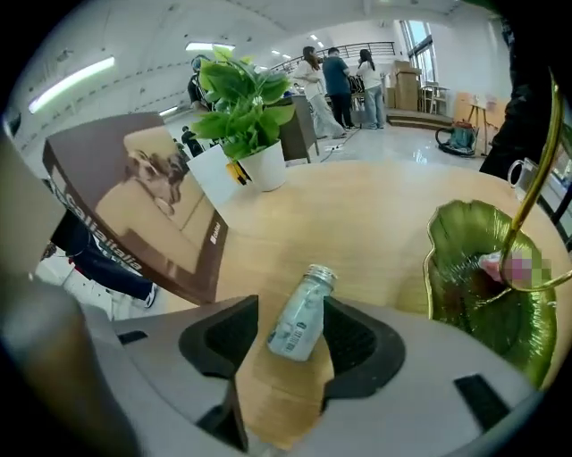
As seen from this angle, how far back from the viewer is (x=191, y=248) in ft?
0.525

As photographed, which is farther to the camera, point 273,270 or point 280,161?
point 280,161

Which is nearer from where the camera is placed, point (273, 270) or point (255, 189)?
point (273, 270)

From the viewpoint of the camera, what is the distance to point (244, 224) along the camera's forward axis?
26.3cm

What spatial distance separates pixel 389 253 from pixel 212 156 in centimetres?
334.2

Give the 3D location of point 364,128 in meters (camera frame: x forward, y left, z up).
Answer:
(2.166, -1.556, 2.091)

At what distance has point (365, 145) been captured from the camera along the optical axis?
1.501 m

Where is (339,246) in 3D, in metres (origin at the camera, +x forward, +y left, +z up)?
(0.169, -0.066, -0.022)

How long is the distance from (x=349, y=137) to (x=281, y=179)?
2310 mm

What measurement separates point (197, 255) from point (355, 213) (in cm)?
24.0

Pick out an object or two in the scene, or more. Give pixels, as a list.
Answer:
- potted plant (240,97)
- green leaf-shaped tiered dish (487,286)
- small clear bottle (302,317)

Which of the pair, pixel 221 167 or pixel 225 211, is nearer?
pixel 225 211

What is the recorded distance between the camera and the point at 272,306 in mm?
144

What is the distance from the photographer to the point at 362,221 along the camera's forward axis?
7.20 inches

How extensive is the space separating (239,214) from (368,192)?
0.880 ft

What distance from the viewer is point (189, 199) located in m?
0.175

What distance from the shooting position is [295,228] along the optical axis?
8.41 inches

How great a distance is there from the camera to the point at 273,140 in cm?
25.1
